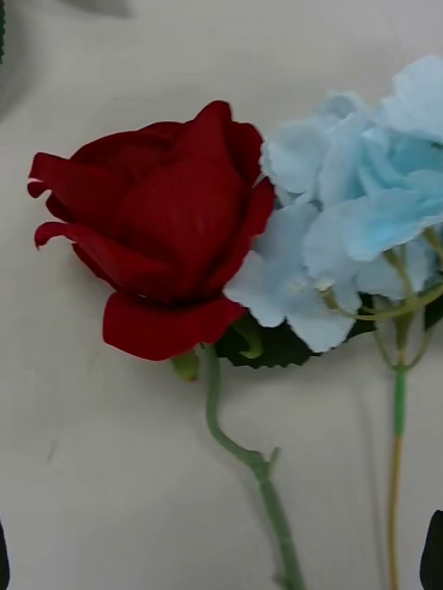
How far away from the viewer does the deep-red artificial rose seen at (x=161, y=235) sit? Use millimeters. 142
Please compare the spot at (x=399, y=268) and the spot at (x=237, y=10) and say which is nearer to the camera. spot at (x=399, y=268)
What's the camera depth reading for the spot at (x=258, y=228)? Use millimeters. 148
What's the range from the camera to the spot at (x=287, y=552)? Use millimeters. 208
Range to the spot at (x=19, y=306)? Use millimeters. 188
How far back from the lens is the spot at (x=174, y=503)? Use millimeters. 198
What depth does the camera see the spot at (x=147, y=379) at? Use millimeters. 198
